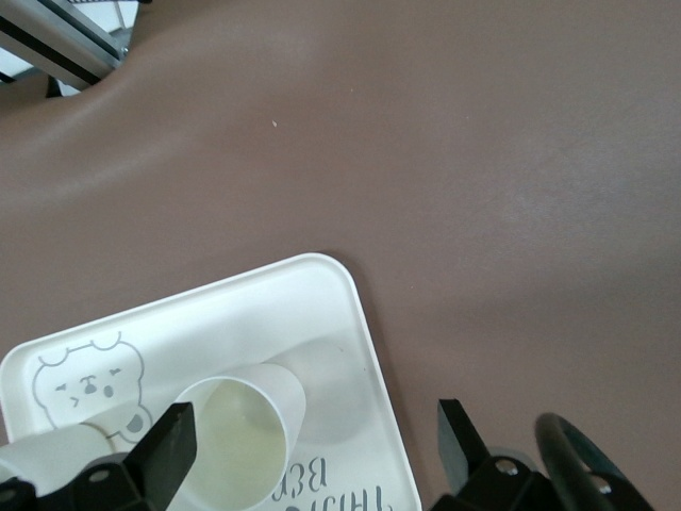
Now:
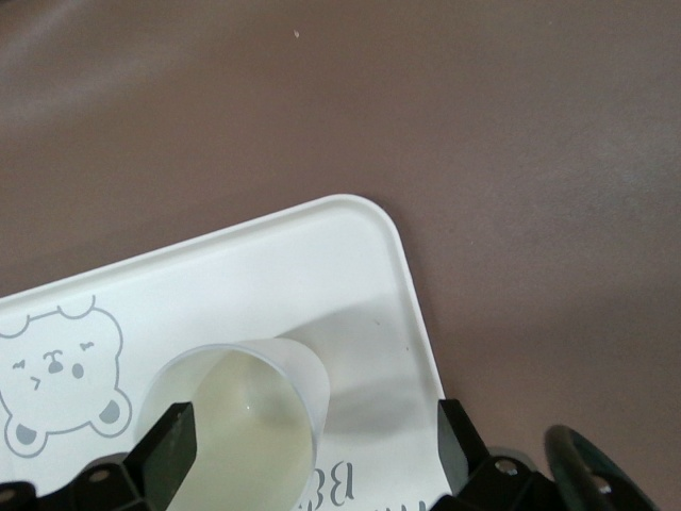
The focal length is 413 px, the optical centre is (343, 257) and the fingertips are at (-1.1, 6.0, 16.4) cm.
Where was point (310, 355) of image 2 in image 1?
[289, 376]
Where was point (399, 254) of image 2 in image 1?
[355, 299]
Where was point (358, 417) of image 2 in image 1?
[328, 422]
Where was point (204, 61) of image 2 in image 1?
[204, 145]
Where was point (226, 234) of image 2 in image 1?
[220, 285]
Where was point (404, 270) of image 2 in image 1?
[359, 311]
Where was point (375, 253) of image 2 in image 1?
[337, 297]
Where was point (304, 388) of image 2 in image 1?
[283, 402]
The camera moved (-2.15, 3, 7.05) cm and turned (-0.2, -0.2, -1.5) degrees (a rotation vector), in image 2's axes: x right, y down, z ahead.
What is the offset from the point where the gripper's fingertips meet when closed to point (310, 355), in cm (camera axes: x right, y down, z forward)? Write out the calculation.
Match in image 1: (289, 376)
Lens distortion: small, but the point shifts too little to triangulate reliably
Depth by eye ≈ 23.3 cm
Right of the camera = (x - centre x) * depth / focal length = (310 - 343) * 23.3 / 413 = -1.9 cm
Down from the camera = (y - centre y) * depth / focal length = (355 - 257) * 23.3 / 413 = 5.5 cm
From the fingertips = (right, down, depth) - fingertips = (-1.9, 5.5, 23.3) - (-1.1, 6.0, 16.4) = (-0.8, -0.5, 6.9) cm
If I closed now, would that point be between the fingertips? no
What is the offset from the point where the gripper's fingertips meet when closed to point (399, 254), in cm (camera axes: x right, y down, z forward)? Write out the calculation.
Match in image 1: (355, 299)
Lens distortion: small
Without the rotation = (355, 299) rotated by (0.2, 0.2, 1.5) degrees = (355, 298)
Parallax in x = 355 - 399 = -44 px
Pixels from centre = 355 - 343 = 12 px
Depth = (focal length * move right - pixels from centre * move ahead) / parallax = (413 * (-2.15) - 12 * 7.05) / (-44) = (-887.95 - 84.6) / (-44) = -972.55 / (-44) = 22.1 cm
Right of the camera = (x - centre x) * depth / focal length = (399 - 343) * 22.1 / 413 = 3.0 cm
Down from the camera = (y - centre y) * depth / focal length = (254 - 257) * 22.1 / 413 = -0.2 cm
From the fingertips = (right, down, depth) - fingertips = (3.0, -0.2, 22.1) - (-1.1, 6.0, 16.4) = (4.1, -6.2, 5.7) cm
If I closed now, would that point be between the fingertips? no
